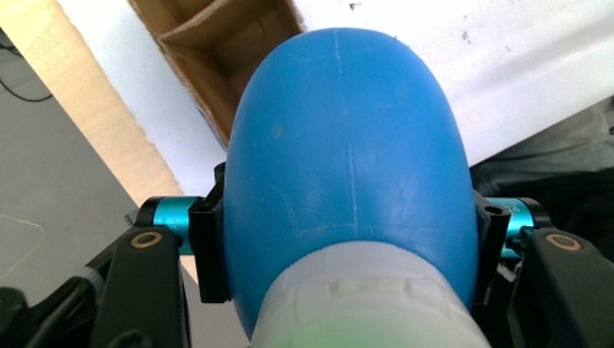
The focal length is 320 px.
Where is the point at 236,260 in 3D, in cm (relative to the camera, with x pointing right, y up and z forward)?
(-1.7, -2.1, 7.7)

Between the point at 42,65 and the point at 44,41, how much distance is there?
2.9 centimetres

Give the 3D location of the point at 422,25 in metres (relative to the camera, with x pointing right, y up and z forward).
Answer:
(0.140, 0.181, 0.382)

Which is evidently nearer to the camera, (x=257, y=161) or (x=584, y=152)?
(x=257, y=161)

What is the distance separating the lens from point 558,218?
1.632 feet

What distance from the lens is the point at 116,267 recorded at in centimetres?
6.3

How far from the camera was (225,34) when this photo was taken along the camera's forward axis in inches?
12.78

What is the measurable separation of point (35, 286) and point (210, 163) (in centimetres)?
117.0

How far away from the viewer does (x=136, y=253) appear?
67mm

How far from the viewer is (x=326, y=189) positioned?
0.232ft

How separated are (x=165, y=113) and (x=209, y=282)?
0.363 meters

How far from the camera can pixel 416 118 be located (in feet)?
0.255

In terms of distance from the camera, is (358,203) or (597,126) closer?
(358,203)

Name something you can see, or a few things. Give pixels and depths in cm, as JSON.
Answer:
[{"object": "bottle", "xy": [348, 167], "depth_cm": 7.1}]

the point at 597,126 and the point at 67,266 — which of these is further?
the point at 67,266

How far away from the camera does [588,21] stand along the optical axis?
1.268 feet

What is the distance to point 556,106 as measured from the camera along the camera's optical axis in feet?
1.371

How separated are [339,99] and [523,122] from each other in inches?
17.79
